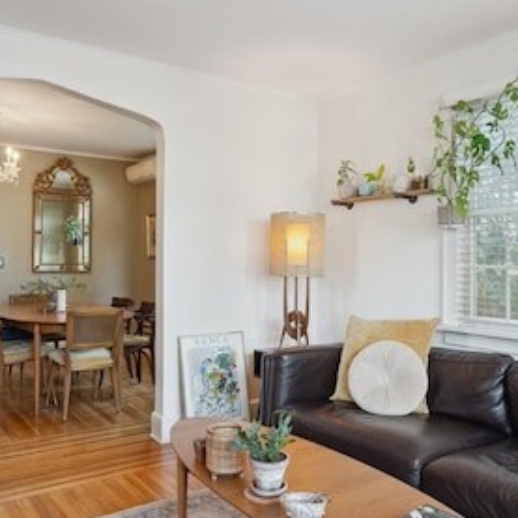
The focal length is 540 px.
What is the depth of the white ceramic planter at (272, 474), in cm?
179.1
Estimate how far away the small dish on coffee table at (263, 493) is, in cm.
179.5
